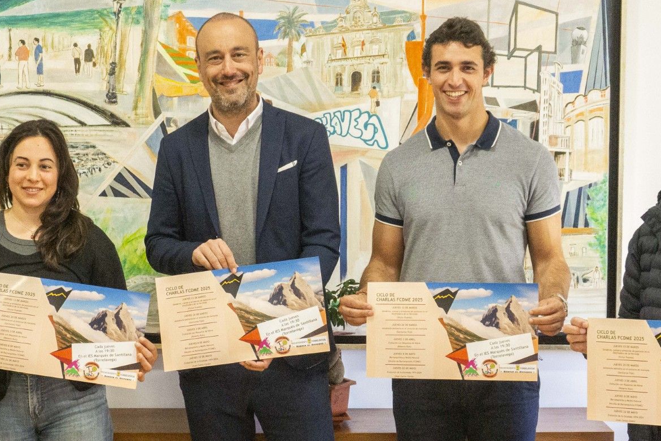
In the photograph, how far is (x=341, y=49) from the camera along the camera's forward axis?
2.91 meters

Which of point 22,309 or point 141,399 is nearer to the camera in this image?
point 22,309

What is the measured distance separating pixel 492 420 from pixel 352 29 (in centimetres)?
146

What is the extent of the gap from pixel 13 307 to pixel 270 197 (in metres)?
0.74

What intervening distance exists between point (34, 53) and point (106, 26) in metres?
0.28

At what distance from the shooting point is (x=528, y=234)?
2279mm

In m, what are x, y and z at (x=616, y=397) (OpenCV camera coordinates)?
(0.72, 0.45, 2.08)

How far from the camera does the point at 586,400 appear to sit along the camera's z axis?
2.97 m

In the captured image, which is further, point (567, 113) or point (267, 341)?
point (567, 113)

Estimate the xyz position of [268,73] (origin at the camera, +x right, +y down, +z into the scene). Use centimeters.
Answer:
(-22, -53, 289)

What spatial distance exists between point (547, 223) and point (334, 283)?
3.07 feet

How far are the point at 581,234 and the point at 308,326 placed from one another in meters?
1.31

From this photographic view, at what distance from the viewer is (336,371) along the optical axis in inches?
102

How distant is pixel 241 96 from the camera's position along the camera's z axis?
86.8 inches

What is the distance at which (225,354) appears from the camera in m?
2.11

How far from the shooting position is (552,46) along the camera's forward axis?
295 cm

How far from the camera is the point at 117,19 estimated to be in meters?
2.85

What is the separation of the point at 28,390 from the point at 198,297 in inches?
20.3

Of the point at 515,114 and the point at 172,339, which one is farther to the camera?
the point at 515,114

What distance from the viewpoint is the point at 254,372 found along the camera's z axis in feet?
7.14

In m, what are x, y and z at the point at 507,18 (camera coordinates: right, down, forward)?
(0.63, -0.72, 2.95)
